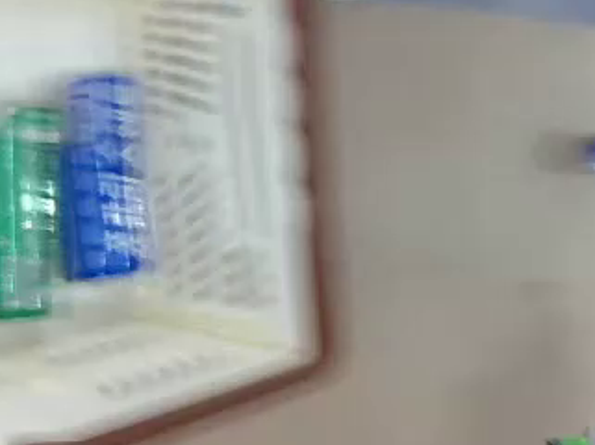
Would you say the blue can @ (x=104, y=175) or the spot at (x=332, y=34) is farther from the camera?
spot at (x=332, y=34)
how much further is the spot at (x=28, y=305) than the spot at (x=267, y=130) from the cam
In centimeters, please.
8.7
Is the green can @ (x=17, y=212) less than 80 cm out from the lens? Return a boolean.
true
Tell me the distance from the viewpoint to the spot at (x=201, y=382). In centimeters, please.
31.0
